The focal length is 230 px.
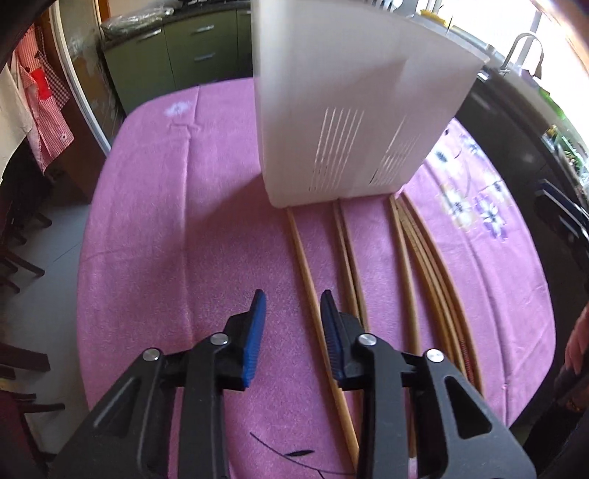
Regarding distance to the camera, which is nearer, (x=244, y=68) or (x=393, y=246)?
(x=393, y=246)

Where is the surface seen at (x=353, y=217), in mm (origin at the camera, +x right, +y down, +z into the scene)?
(52, -21, 188)

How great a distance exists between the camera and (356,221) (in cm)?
18.7

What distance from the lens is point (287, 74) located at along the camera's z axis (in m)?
0.080

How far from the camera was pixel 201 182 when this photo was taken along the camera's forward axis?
0.193 metres

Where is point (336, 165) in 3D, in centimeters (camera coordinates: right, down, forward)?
(3.0, -5.2, 14.8)

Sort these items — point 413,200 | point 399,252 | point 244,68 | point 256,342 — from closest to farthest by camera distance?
point 256,342 → point 399,252 → point 413,200 → point 244,68

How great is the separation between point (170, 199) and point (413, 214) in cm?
22.8

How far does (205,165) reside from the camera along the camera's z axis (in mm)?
203

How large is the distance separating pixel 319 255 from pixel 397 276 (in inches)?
2.61

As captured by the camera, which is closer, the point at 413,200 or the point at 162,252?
the point at 162,252

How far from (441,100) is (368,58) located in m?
0.065

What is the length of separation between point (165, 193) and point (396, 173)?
0.208m

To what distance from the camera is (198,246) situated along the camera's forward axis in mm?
166

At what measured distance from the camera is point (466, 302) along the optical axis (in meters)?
0.160

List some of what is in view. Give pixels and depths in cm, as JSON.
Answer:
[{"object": "pink tablecloth", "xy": [176, 235], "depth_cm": 16.9}, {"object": "white slotted utensil holder", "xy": [353, 110], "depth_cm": 10.4}]

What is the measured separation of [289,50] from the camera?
2.68 inches

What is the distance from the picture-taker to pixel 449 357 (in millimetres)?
136
